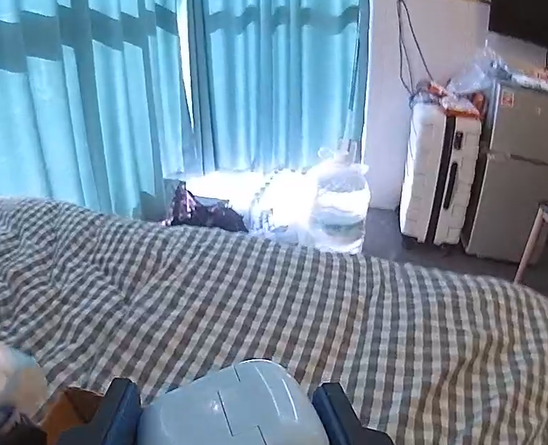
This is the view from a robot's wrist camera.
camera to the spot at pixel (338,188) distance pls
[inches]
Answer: 64.5
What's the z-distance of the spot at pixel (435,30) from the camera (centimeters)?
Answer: 181.8
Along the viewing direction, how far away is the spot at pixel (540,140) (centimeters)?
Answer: 156.3
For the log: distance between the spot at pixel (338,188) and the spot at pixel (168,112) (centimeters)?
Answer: 91.9
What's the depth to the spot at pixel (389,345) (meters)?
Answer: 0.424
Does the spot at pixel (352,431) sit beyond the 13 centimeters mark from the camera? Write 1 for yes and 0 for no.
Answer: 0
